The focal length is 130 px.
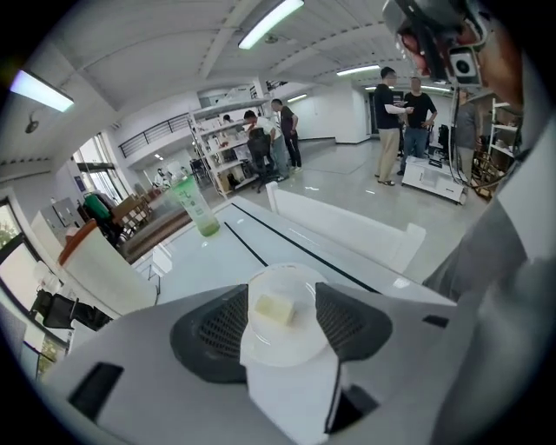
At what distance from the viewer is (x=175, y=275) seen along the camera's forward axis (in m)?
0.264

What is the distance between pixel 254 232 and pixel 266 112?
3.953 meters

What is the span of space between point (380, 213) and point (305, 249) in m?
1.695

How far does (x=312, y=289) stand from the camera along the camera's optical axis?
0.189 meters

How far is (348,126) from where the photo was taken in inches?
176.33

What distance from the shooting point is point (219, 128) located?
6.922 ft

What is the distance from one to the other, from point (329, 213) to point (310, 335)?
20.8 centimetres

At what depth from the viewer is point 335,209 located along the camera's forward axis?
0.777ft

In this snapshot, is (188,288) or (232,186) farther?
(232,186)

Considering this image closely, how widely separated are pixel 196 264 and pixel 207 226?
4.18 inches

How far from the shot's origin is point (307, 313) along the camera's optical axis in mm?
163

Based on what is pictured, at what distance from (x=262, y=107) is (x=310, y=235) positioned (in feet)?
13.340

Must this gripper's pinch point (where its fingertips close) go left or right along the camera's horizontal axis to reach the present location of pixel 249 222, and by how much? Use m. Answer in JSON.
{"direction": "left", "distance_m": 0.100}

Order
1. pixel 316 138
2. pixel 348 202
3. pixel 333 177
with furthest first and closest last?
pixel 316 138
pixel 333 177
pixel 348 202

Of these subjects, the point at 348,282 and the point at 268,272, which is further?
the point at 268,272

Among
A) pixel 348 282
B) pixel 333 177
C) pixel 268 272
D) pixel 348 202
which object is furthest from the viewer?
pixel 333 177

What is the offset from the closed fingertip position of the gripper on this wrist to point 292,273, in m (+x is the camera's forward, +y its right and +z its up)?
(0.106, 0.011, -0.036)

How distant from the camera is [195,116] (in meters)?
1.861

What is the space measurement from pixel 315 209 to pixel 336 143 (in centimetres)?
667.2

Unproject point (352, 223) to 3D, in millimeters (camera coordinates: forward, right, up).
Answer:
(222, 129, -4)

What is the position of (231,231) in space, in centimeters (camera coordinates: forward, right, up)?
(36.1, -14.1, -2.9)

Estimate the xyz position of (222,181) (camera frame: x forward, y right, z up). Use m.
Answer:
(2.667, -1.272, 0.879)

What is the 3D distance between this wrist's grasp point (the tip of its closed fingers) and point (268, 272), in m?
0.124

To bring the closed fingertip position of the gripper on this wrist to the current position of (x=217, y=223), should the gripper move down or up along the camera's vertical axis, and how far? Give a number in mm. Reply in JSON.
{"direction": "up", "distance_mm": 46}

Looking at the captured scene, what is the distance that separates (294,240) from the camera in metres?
0.285

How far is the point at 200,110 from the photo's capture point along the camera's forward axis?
5.827 feet

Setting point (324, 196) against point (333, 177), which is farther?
point (333, 177)
